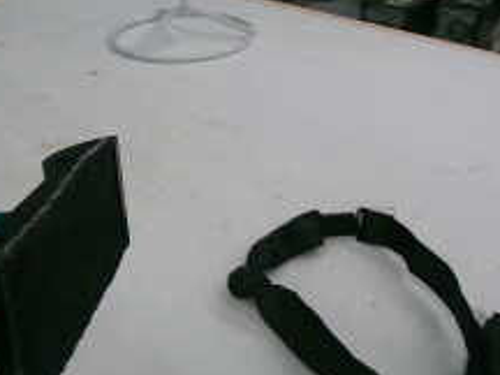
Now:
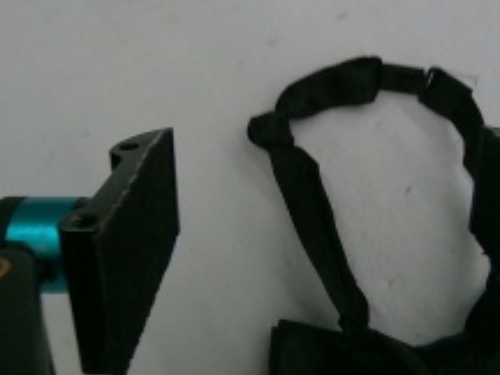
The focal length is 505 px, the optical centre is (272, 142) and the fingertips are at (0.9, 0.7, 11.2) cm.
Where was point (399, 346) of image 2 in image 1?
out of view
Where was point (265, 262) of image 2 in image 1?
out of view
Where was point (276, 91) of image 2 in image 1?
[243, 253]
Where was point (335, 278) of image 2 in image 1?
[343, 365]
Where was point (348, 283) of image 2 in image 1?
[356, 363]
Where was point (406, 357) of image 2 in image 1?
out of view
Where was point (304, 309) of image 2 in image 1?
out of view
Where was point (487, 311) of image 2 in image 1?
[478, 361]
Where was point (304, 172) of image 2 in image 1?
[287, 300]
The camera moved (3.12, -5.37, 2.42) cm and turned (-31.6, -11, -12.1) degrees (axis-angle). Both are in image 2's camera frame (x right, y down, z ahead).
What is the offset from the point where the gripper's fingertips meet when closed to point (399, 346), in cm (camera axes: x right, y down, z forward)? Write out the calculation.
Match in image 1: out of view, so can't triangulate
Depth by eye ~ 13.8 cm
Right of the camera = (x - centre x) * depth / focal length = (399 - 272) * 13.8 / 505 = 3.5 cm
Down from the camera = (y - centre y) * depth / focal length = (346 - 142) * 13.8 / 505 = 5.6 cm
Offset = (right, down, depth) - fingertips = (3.5, 5.6, 13.8) - (0.9, 0.7, 11.2) = (2.6, 4.9, 2.6) cm
Between the fingers? no
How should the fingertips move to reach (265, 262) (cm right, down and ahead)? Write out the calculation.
Match in image 1: out of view, so can't triangulate
Depth by eye ~ 16.4 cm
Right of the camera = (x - centre x) * depth / focal length = (265 - 272) * 16.4 / 505 = -0.2 cm
Down from the camera = (y - centre y) * depth / focal length = (262 - 142) * 16.4 / 505 = 3.9 cm
Offset = (right, down, depth) - fingertips = (-0.2, 3.9, 16.4) - (0.9, 0.7, 11.2) = (-1.1, 3.2, 5.2) cm
Between the fingers? no
